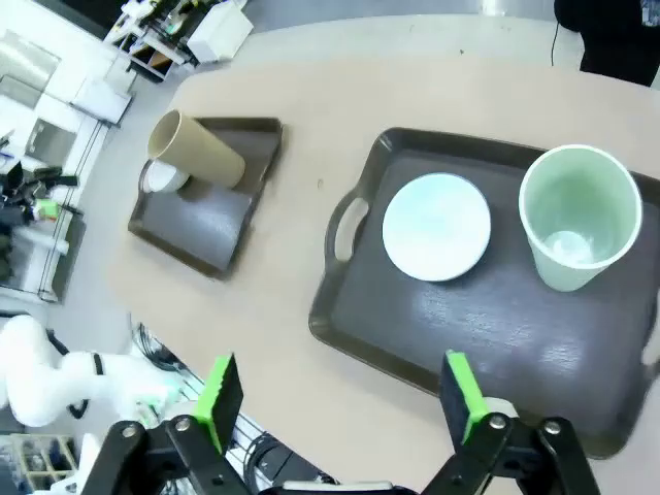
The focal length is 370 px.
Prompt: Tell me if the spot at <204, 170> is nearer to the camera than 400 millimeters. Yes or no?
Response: no

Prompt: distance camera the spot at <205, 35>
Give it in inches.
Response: It's roughly 83 inches from the lens.

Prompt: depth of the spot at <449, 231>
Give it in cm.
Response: Roughly 35 centimeters from the viewpoint.

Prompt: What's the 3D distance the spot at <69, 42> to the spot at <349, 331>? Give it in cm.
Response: Somewhere around 429 centimeters.

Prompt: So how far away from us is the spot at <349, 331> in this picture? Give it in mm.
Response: Close to 437 millimeters.

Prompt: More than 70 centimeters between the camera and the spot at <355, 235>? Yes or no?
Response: no

